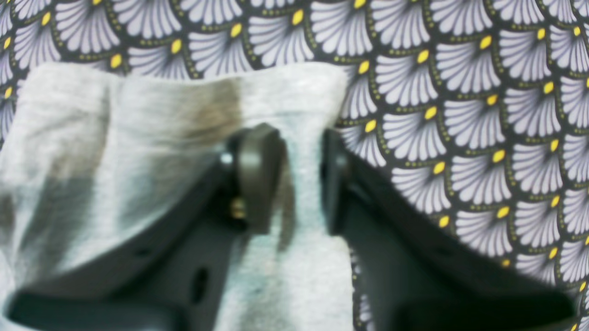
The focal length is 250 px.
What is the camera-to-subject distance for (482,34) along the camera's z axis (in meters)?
0.10

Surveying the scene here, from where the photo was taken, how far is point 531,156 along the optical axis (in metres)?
0.11

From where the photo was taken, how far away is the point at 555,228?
0.380 ft

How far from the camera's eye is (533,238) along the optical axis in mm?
116

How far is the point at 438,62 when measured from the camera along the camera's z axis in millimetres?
107

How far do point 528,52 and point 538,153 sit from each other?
0.04 m

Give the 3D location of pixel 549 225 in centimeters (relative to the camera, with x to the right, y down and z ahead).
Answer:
(11.8, 2.7, 11.5)

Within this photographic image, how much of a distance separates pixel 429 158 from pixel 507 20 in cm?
6.5

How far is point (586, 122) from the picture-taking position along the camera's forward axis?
4.28 inches

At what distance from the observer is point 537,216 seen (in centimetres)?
11.5

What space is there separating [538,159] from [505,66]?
45 millimetres

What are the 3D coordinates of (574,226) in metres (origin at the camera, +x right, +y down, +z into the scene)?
(0.131, 0.029, 0.116)

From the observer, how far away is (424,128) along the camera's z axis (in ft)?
0.36

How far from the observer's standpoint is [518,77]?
10.7 centimetres

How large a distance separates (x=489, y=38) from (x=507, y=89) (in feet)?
0.08

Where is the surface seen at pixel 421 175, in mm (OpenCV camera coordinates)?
(57, 4, 113)
